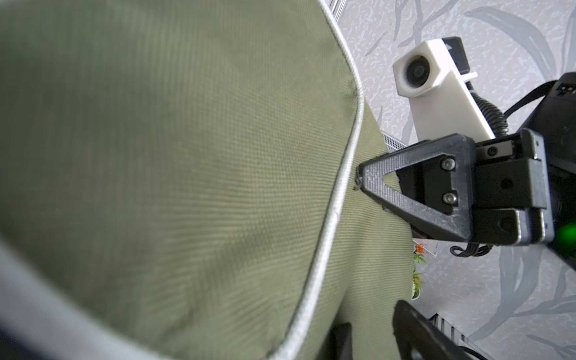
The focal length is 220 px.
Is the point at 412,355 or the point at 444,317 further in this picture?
the point at 444,317

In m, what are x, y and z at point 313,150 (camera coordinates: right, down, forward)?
(0.009, -0.010, 0.084)

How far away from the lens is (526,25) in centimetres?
52.8

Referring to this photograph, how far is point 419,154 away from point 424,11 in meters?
0.688

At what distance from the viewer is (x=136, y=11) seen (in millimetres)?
50

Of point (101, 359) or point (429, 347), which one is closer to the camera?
point (101, 359)

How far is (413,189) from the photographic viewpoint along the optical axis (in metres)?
0.167

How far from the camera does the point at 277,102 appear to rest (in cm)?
7.2

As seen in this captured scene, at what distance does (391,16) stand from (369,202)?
743 mm

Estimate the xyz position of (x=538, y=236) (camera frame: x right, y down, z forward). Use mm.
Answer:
(140, 30, 127)

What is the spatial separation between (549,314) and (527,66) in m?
0.565

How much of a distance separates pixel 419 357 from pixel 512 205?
113 millimetres

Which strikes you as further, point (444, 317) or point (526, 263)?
point (444, 317)

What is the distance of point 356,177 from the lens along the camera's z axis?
0.126m

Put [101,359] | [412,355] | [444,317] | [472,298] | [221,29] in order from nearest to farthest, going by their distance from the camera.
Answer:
1. [101,359]
2. [221,29]
3. [412,355]
4. [472,298]
5. [444,317]

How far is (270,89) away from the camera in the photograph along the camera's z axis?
70mm

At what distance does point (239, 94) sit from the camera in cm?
6.1

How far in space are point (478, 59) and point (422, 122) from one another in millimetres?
587

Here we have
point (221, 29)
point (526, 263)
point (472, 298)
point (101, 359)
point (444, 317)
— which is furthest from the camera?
point (444, 317)

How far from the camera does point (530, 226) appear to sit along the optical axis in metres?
0.129

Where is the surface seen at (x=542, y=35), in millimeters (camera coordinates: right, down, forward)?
(569, -303, 518)

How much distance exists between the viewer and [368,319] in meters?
0.108

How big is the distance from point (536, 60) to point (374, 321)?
2.446 feet
